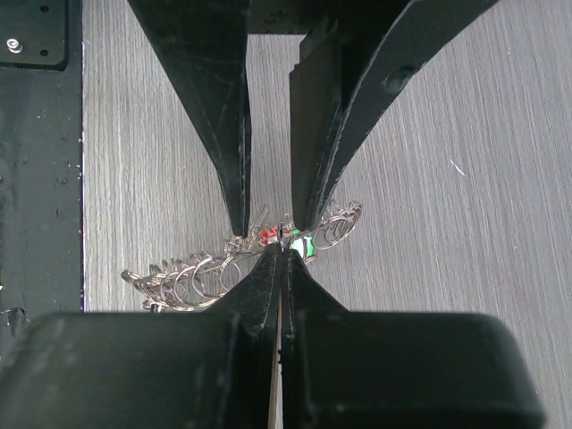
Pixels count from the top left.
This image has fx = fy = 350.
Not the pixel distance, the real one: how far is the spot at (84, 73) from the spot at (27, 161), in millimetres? Approx. 89 mm
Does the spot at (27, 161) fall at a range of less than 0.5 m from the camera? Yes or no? Yes
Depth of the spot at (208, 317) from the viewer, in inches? Approx. 1.4 in
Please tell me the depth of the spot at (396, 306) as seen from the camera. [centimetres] Approx. 34.3 cm
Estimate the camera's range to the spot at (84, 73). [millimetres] Approx. 302 mm
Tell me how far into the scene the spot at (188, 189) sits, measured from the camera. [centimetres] Approx. 31.0 cm
